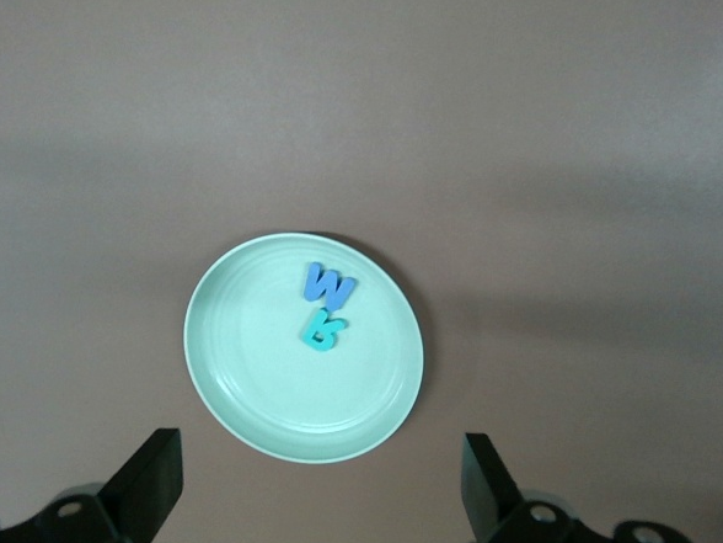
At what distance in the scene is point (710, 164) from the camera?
1.087 feet

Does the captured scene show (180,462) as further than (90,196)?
No

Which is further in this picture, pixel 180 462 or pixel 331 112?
pixel 331 112

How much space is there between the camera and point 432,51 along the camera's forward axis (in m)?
0.341

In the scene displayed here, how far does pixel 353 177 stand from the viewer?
370 millimetres

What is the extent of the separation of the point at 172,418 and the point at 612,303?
39.8 centimetres

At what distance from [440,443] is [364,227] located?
198 millimetres

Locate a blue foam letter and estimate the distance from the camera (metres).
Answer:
(328, 288), 0.383 metres

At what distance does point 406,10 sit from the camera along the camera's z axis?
0.337 m

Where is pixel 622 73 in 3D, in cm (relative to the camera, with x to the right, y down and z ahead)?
(17.8, -13.5, 32.6)

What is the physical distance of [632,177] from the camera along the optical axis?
34.0cm

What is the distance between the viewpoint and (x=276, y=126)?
1.212ft

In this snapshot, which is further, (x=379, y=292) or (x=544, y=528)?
(x=379, y=292)

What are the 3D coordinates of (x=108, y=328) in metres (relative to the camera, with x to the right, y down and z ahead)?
(-0.235, 0.053, 0.436)

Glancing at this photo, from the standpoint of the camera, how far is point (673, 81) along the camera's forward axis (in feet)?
1.060

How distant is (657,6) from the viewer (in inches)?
12.39

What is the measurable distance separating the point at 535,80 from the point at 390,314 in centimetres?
20.1

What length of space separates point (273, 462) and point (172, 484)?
1.061ft
